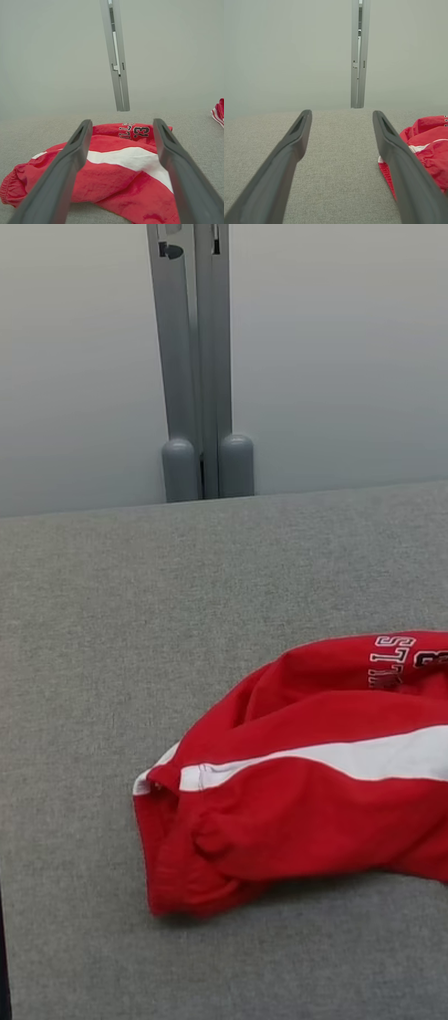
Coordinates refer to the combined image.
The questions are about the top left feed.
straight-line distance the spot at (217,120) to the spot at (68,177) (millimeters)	440
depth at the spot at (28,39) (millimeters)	826
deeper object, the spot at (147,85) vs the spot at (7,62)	spot at (7,62)
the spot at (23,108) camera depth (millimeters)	1047
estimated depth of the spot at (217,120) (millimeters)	394
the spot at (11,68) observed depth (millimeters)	931
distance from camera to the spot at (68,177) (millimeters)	71
